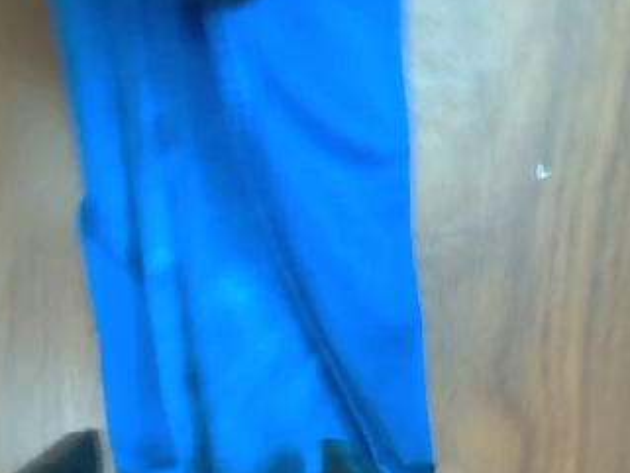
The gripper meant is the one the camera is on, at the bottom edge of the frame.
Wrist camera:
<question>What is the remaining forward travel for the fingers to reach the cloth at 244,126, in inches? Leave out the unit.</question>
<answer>3.5</answer>
